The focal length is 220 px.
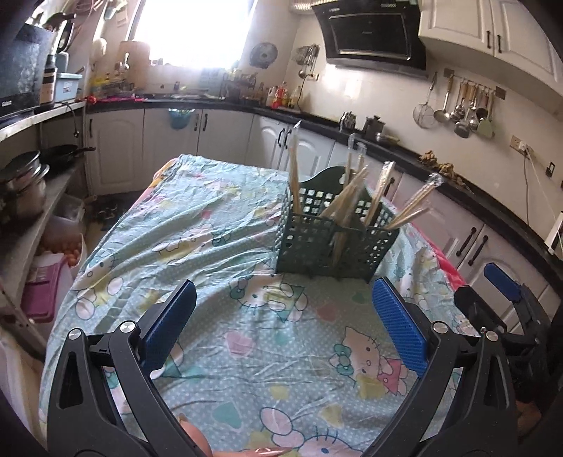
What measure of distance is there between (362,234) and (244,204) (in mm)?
277

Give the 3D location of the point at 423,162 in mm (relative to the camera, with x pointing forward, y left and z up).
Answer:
(974, -779, 336)

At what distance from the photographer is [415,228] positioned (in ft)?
1.872

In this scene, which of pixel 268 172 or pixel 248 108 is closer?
pixel 268 172

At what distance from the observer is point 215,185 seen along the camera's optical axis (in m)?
0.528

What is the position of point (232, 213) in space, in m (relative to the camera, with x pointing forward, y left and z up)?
(0.436, 0.099, 0.022)

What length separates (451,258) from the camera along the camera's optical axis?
0.619m

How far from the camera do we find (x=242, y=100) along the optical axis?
1.656 m

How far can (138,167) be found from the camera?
1.205 m

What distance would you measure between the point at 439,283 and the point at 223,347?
0.453 metres

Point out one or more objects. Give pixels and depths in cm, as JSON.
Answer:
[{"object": "desk", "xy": [219, 245], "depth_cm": 34.4}, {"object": "dark green lattice caddy", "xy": [330, 239], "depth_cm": 29.8}]

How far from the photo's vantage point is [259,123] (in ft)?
4.859

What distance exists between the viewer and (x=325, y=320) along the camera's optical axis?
262mm

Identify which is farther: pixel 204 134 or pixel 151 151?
pixel 204 134

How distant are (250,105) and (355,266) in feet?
5.554

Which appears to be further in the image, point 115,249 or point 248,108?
point 248,108

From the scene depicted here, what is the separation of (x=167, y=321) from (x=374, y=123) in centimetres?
145.9

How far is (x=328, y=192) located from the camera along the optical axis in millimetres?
335
